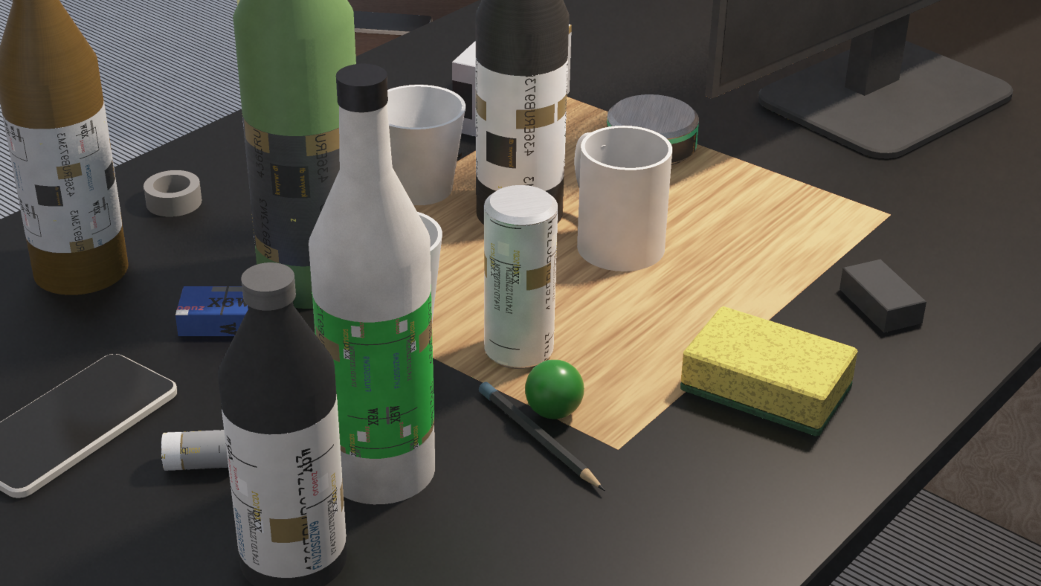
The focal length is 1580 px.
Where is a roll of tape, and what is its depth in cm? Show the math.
Pixel: (172, 193)
Edge pixels: (145, 196), (200, 190)
Apparent span = √((200 - 145)² + (196 - 190)²) = 55 px
Physical span ≈ 4.7 cm
Depth = focal length × physical span / apparent span = 1580 × 4.7 / 55 = 135.0 cm
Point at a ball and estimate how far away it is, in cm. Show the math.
Pixel: (554, 389)
Edge pixels: (525, 388), (584, 388)
Apparent span = 584 - 525 = 59 px
Physical span ≈ 4.2 cm
Depth = focal length × physical span / apparent span = 1580 × 4.2 / 59 = 112.5 cm
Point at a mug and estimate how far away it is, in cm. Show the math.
Pixel: (622, 196)
Edge pixels: (623, 126), (623, 271)
Apparent span = 271 - 126 = 145 px
Physical span ≈ 12.1 cm
Depth = focal length × physical span / apparent span = 1580 × 12.1 / 145 = 131.8 cm
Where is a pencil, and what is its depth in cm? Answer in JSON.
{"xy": [538, 433], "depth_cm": 111.7}
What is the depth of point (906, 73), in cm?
159.9
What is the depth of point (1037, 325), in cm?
125.0
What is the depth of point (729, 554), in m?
1.03
